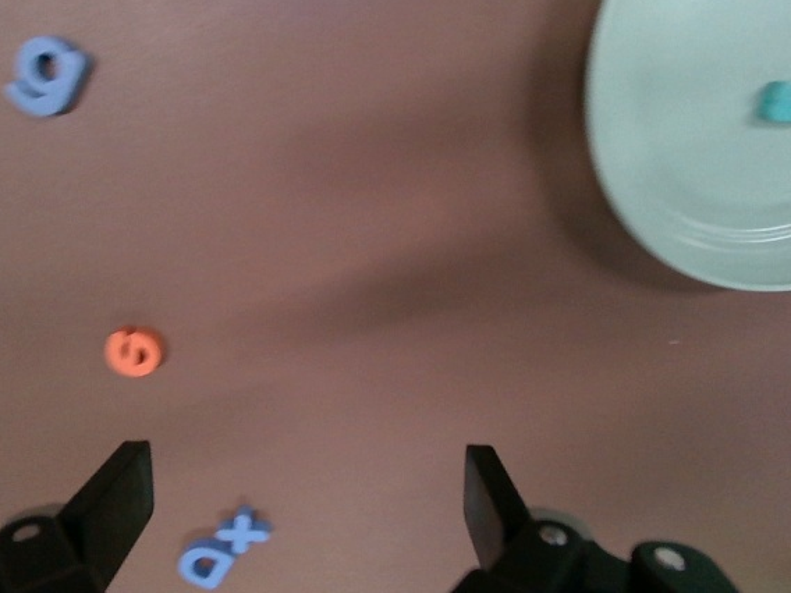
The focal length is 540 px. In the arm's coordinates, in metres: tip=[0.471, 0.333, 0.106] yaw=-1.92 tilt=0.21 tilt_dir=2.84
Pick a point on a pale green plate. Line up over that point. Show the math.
Pale green plate: at (694, 28)
Spot straight below the gripper: (322, 307)
Error right in the image ≈ 0.159 m
Error up in the image ≈ 0.129 m
Image right, in the arm's axes = (cos(yaw), sin(yaw)) = (cos(-1.92), sin(-1.92)) = (-0.342, -0.940)
Image up, in the arm's axes = (-sin(yaw), cos(yaw)) = (0.940, -0.342)
Move = error right × image right + error up × image up = 0.159 × (-0.342, -0.940) + 0.129 × (0.940, -0.342) = (0.067, -0.194) m
New position = tip + move = (0.471, 0.333) + (0.067, -0.194) = (0.538, 0.139) m
Length of the move = √(0.067² + (-0.194)²) = 0.205 m
Lined up before the move (within 0.02 m)? 0.205 ≥ 0.02, so no
